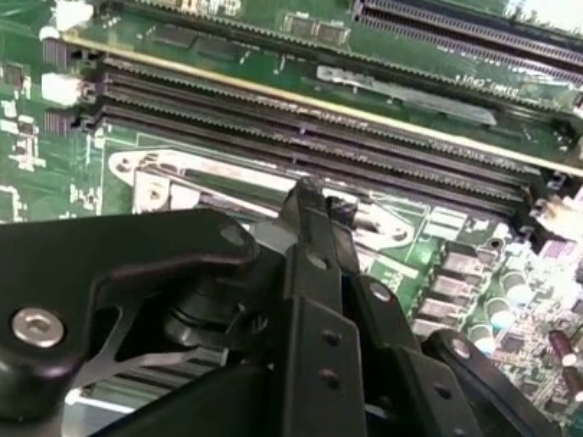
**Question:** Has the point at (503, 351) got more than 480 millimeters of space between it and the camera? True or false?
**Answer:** False

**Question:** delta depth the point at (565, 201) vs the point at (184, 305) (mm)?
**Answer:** 64

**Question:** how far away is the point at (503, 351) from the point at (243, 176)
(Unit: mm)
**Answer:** 121

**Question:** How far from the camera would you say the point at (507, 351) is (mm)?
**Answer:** 218

